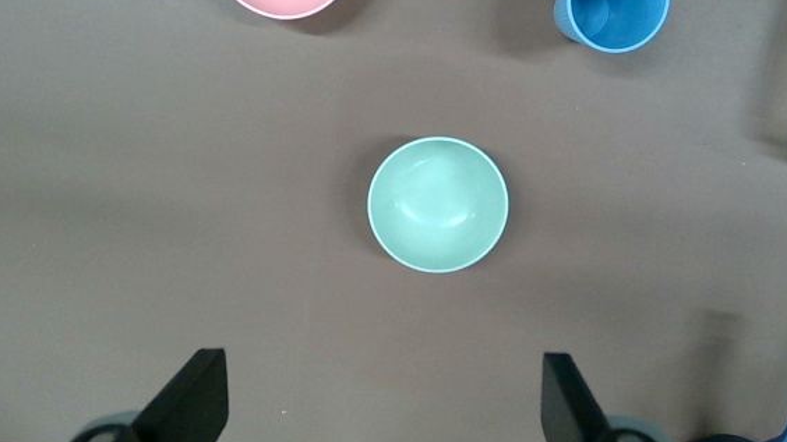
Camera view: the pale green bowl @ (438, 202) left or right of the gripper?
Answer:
right
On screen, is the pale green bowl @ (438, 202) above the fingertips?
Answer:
yes
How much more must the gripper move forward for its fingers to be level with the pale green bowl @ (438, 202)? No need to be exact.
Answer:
41 cm
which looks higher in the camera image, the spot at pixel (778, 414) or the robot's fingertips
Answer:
the robot's fingertips
